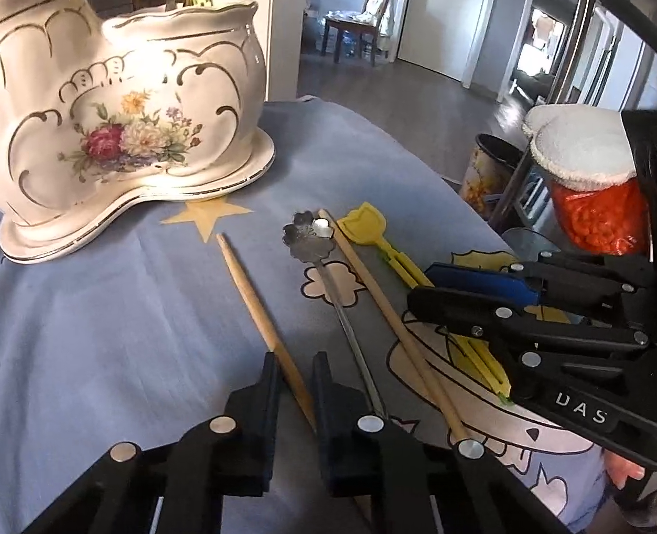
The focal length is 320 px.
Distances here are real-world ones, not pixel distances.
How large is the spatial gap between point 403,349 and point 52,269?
191 mm

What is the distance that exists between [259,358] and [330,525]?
73 mm

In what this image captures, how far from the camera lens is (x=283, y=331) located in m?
0.138

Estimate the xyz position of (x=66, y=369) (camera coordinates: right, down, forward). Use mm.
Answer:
(-114, 44, 102)

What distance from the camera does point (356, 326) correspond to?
0.146 m

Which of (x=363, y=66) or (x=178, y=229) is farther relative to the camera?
(x=363, y=66)

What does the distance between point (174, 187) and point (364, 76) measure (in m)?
2.623

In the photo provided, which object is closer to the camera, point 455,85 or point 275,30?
point 275,30

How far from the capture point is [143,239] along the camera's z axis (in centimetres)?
15.7

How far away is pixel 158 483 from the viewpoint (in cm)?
5.8

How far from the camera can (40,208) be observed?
105mm

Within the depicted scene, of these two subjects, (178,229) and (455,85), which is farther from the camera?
(455,85)

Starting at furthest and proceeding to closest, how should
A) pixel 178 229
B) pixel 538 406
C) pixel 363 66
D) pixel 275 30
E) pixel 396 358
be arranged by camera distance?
pixel 363 66 > pixel 275 30 > pixel 178 229 > pixel 396 358 > pixel 538 406

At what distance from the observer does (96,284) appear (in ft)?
0.437

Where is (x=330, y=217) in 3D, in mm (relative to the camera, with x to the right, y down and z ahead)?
(1, -29, 189)

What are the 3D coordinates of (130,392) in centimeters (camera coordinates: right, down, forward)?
(-7.9, 5.0, 10.5)

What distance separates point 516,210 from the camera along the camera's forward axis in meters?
0.880

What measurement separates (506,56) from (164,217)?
12.128ft

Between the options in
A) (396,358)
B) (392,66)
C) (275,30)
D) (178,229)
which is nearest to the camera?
(396,358)

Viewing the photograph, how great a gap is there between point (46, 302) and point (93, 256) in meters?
0.038

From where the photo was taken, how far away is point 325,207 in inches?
7.76

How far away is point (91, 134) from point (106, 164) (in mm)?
21

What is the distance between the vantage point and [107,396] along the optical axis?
0.101m
